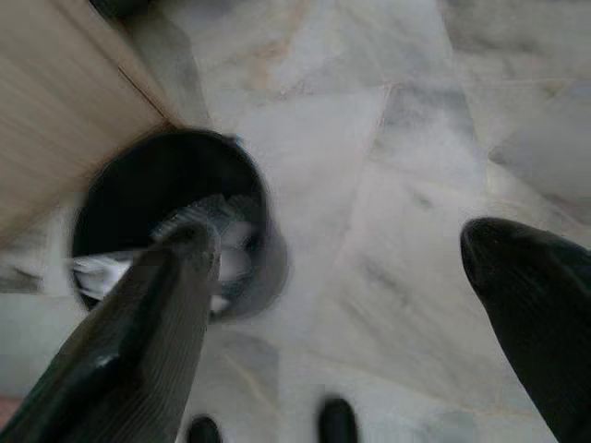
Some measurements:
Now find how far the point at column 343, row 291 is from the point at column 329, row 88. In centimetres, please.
approx 46.7 centimetres
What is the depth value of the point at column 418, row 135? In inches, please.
Approximately 31.6 inches.
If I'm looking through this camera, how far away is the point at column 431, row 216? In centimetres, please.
I'd estimate 74.0 centimetres.
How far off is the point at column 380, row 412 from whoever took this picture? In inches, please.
25.0 inches, roughly.
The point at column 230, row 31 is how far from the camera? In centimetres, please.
Depth: 95.0 centimetres.
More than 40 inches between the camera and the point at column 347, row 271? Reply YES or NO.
NO
